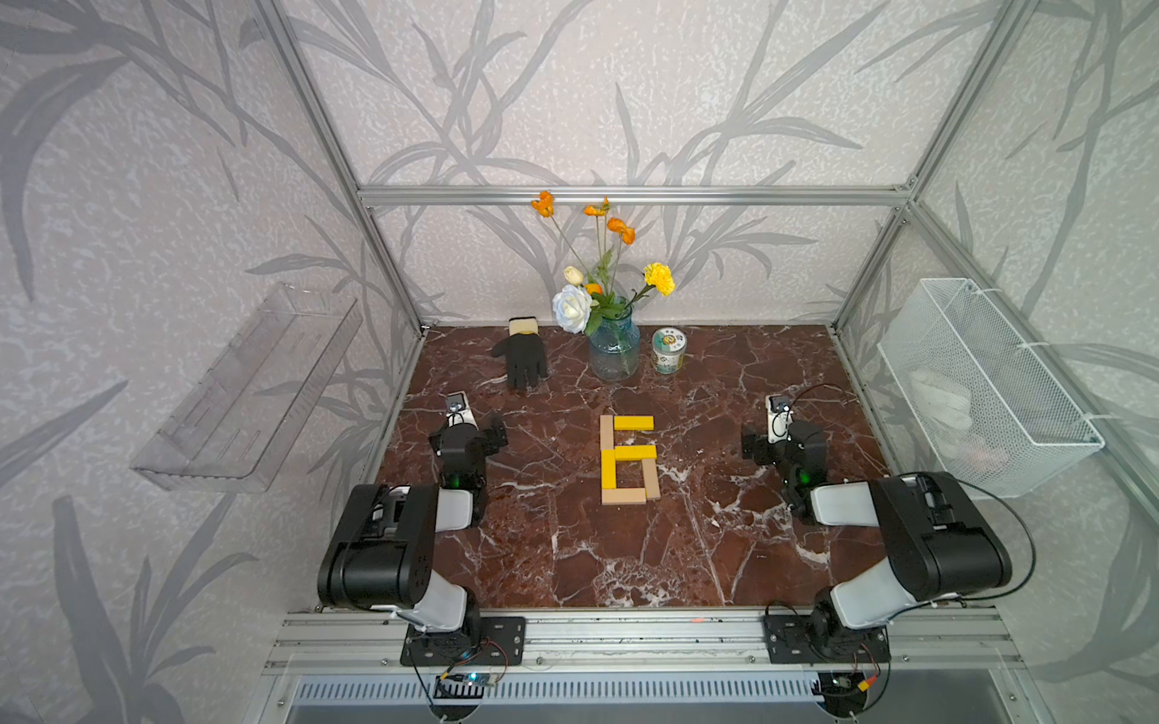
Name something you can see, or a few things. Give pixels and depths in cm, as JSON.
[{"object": "yellow block", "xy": [624, 452], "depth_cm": 97.8}, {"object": "short natural wooden block", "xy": [606, 422], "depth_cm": 102.5}, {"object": "yellow block near vase", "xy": [620, 423], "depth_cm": 103.1}, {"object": "natural wooden block", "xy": [651, 484], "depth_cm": 92.8}, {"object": "natural wooden block", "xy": [635, 496], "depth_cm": 91.2}, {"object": "yellow block", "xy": [609, 458], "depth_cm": 96.8}]
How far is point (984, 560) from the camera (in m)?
0.45
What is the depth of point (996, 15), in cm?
73.9
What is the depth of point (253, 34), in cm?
70.8
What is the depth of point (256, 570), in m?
0.72
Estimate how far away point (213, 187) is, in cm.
64.0
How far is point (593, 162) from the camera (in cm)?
92.8
